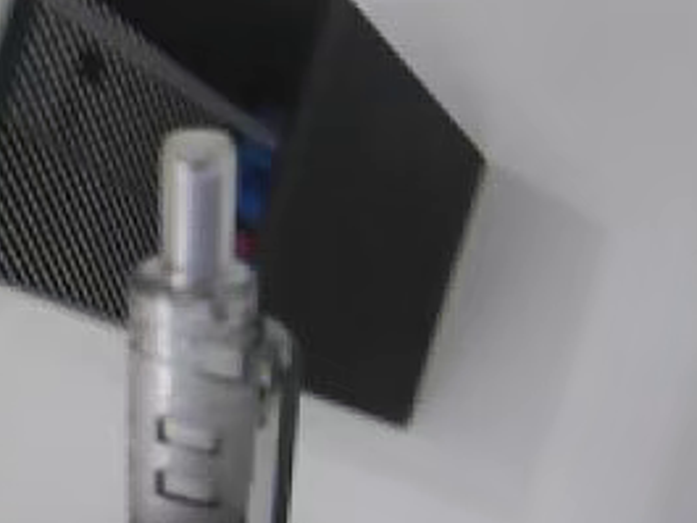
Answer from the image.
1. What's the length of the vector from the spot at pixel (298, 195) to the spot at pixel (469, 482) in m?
0.108 m
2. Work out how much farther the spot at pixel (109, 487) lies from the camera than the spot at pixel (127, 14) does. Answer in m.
0.059 m
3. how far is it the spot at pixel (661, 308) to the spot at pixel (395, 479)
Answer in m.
0.075 m
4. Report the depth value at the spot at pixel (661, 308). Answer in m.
0.313 m
